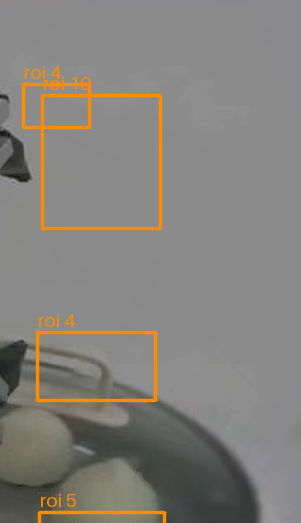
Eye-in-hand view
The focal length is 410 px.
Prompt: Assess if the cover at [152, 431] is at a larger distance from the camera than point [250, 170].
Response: No

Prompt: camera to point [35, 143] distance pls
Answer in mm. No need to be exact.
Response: 546

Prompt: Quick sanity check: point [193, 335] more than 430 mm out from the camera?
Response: Yes

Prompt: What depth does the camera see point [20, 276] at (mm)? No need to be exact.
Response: 575

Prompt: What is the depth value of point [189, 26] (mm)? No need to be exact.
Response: 526

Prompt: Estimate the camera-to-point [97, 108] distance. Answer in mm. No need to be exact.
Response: 536

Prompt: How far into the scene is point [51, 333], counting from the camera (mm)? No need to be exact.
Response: 580

